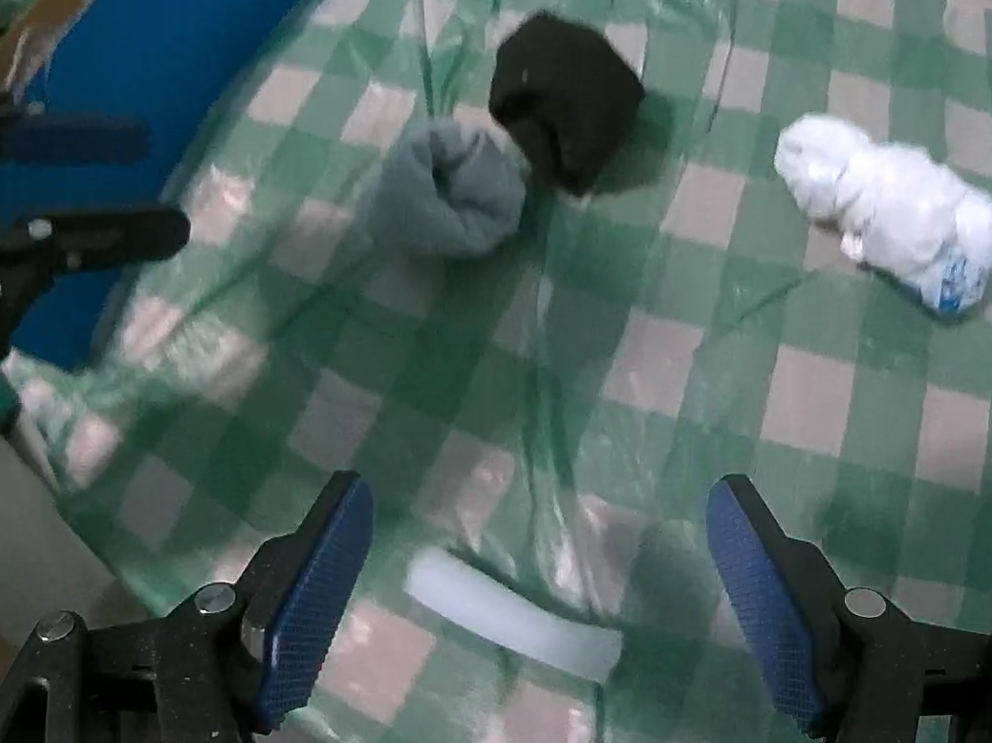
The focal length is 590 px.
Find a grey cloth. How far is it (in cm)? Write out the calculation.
Position in the image: (447, 196)
Edges: (378, 173), (521, 208)
Span in pixels = √((521 - 378)² + (208 - 173)²) = 147 px
Real span ≈ 5.5 cm
Depth = focal length · real span / span in pixels = 590 · 5.5 / 147 = 22.1 cm
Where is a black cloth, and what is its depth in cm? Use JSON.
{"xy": [564, 96], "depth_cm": 19.9}
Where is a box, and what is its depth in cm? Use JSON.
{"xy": [156, 14], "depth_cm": 22.9}
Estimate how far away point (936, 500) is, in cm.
16.6
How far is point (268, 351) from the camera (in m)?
0.230
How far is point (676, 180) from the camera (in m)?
0.230
